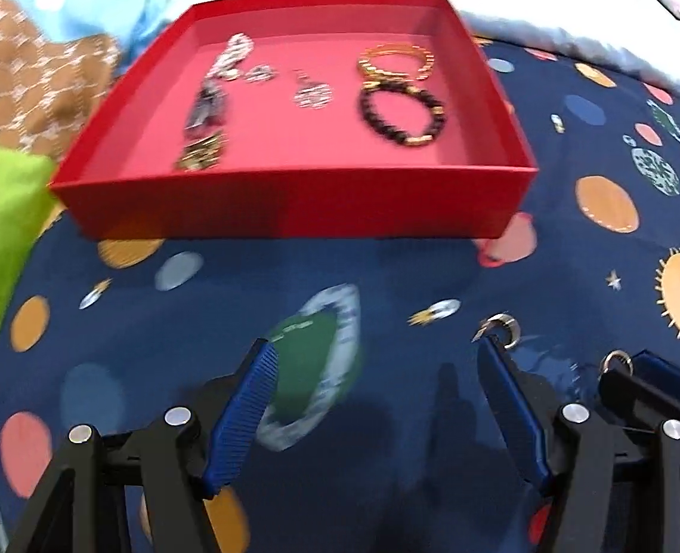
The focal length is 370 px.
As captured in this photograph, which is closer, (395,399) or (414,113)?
(395,399)

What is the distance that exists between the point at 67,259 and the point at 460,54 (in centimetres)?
29.4

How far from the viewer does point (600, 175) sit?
0.196m

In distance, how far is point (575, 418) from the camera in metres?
0.067

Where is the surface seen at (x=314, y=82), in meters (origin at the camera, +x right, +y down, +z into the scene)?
(-0.021, -0.143, 0.247)

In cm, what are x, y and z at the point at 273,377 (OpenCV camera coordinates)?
(-2.2, 3.4, 11.8)

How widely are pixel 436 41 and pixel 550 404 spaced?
1.001 feet

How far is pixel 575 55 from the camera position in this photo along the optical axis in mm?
274

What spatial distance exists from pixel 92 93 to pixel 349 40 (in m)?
0.232

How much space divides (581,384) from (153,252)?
0.730 ft

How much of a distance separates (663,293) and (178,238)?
275 mm

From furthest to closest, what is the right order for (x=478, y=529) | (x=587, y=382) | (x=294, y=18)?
(x=294, y=18) → (x=587, y=382) → (x=478, y=529)

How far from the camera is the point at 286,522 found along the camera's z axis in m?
0.119

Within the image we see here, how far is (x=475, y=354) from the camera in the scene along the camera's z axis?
0.485 ft

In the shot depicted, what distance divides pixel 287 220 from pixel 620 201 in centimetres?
20.7

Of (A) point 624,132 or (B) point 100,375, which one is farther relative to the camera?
(A) point 624,132

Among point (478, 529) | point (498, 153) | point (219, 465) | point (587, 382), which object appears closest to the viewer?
point (219, 465)

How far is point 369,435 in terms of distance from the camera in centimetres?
13.6

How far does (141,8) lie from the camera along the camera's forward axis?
0.241 m

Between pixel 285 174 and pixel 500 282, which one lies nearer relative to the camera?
pixel 285 174

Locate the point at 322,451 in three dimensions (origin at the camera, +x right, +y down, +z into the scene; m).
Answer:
(-0.008, 0.069, 0.133)

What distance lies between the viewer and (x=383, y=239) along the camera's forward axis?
176mm

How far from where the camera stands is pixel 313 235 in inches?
6.93
